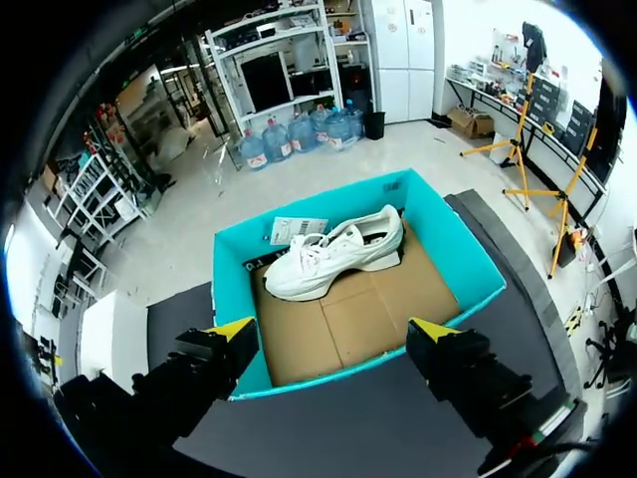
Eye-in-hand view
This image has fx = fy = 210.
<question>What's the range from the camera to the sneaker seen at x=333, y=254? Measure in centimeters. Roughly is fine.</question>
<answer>35 centimeters.</answer>
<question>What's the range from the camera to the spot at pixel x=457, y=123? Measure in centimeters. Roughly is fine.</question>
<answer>211 centimeters.</answer>
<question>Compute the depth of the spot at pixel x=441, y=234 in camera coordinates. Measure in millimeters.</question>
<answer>354 millimeters.</answer>
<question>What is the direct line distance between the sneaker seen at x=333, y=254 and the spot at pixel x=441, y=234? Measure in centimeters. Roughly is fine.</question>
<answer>20 centimeters.</answer>
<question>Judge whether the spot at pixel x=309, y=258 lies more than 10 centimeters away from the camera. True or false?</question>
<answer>True.</answer>
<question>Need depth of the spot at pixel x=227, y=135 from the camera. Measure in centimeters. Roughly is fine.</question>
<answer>224 centimeters.</answer>
